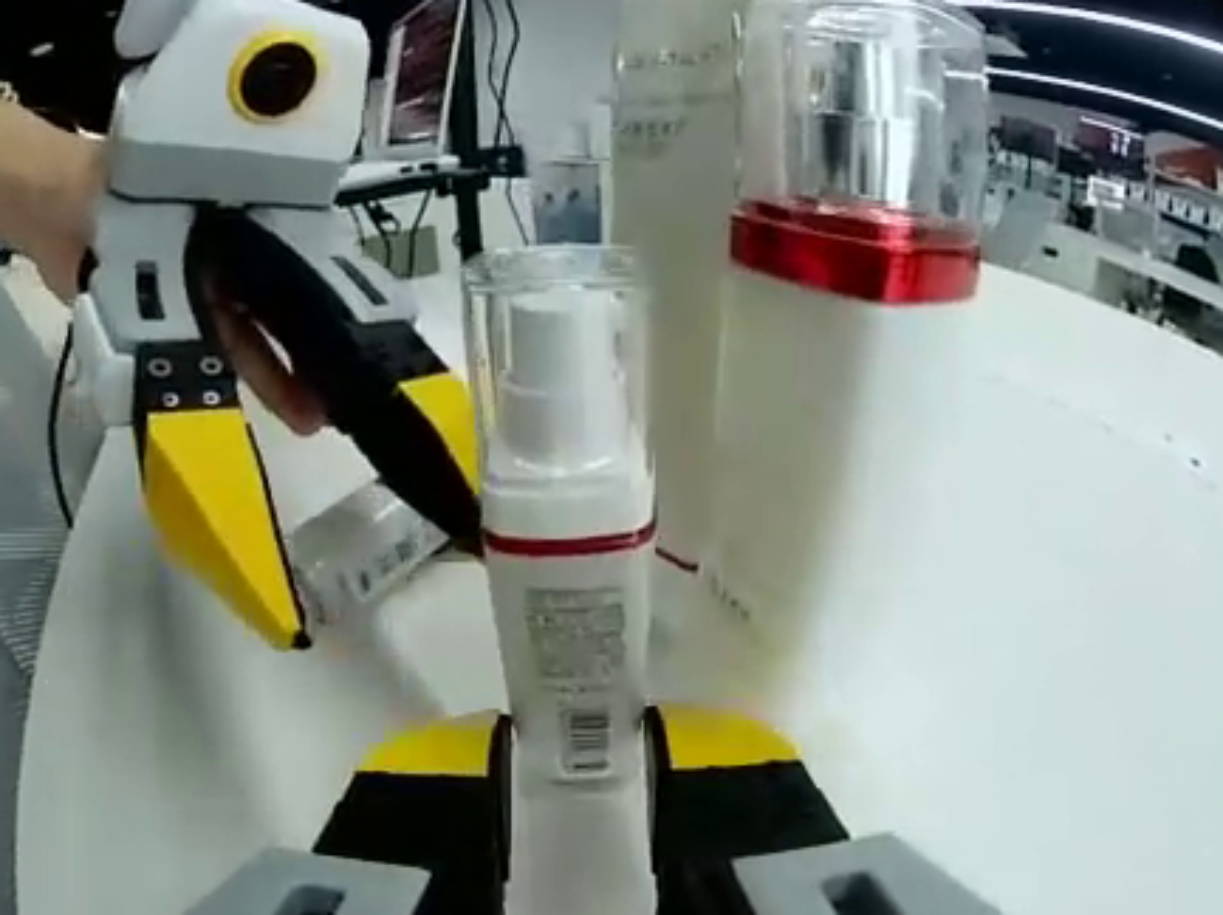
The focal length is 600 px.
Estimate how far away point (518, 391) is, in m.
0.08
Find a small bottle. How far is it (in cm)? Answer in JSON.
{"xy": [552, 309], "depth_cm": 7.2}
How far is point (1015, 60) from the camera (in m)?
3.62
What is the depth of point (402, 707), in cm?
15.8
